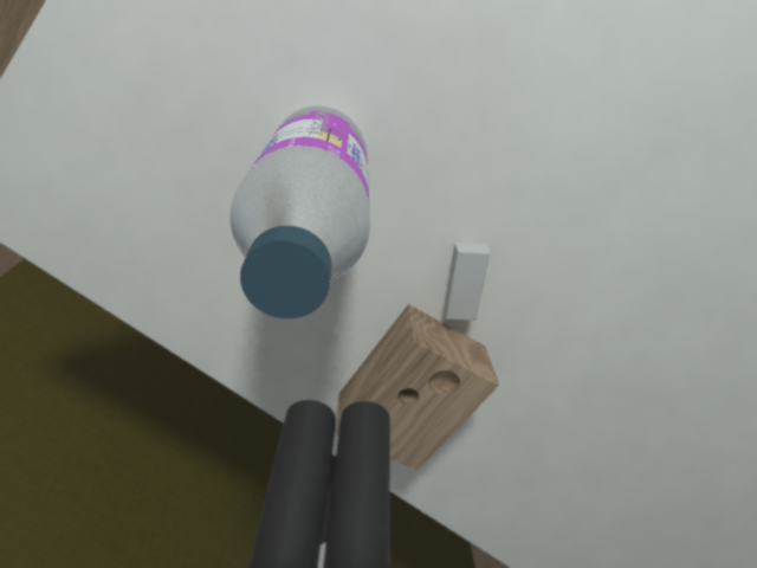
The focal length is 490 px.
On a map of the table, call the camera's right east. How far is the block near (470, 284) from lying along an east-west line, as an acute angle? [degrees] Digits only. 85
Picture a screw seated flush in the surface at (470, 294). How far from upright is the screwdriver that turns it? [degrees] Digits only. 0
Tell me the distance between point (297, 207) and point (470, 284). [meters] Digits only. 0.19
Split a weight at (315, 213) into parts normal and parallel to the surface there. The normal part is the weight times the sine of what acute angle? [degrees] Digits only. 27
